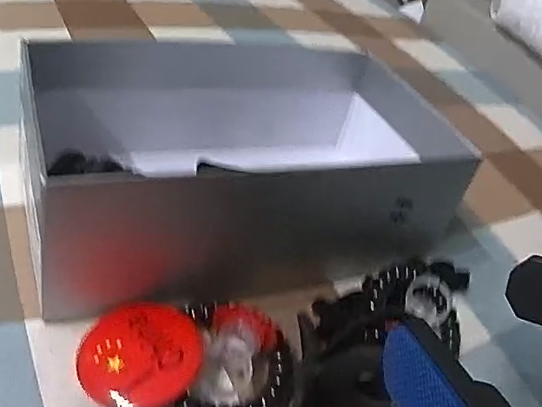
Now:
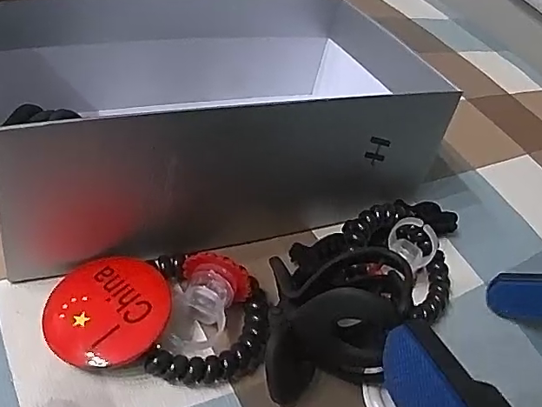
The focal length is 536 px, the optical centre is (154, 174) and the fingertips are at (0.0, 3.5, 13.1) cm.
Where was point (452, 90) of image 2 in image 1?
[472, 155]
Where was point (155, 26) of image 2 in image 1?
[190, 76]
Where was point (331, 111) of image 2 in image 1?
[361, 177]
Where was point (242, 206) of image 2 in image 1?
[269, 259]
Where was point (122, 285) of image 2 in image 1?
[155, 332]
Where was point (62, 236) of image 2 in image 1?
[98, 281]
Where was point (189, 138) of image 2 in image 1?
[225, 197]
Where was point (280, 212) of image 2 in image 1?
[304, 265]
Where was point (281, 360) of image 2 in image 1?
out of view
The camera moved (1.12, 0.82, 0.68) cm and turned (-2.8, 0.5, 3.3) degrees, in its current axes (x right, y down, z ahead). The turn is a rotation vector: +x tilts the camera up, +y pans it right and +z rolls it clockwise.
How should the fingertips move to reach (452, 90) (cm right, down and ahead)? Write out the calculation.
Same point in image 1: (472, 155)
Lens distortion: too large to triangulate
Depth ≈ 18.7 cm
Right of the camera ≈ 11.8 cm
Down from the camera ≈ -3.3 cm
From the fingertips = (right, down, depth) - fingertips = (11.8, -3.3, 18.7) - (0.0, 3.5, 13.1) = (11.8, -6.8, 5.6) cm
Between the fingers? no
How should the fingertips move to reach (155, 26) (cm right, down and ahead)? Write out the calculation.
Same point in image 1: (190, 76)
Lens distortion: small
Corrected for the turn = (190, 76) rotated by (2.8, -0.5, -3.3) degrees = (179, 47)
Disparity in x = 179 - 155 = 24 px
Pixels from centre = 179 - 154 = 25 px
Depth = (focal length · move right - pixels from centre · move ahead) / disparity = (536 · 1.12 - 25 · 0.68) / 24 = (600.32 - 17) / 24 = 583.32 / 24 = 24.3 cm
Right of the camera ≈ 0.1 cm
Down from the camera ≈ -6.9 cm
From the fingertips = (right, down, depth) - fingertips = (0.1, -6.9, 24.3) - (0.0, 3.5, 13.1) = (0.1, -10.4, 11.2) cm
Between the fingers? no
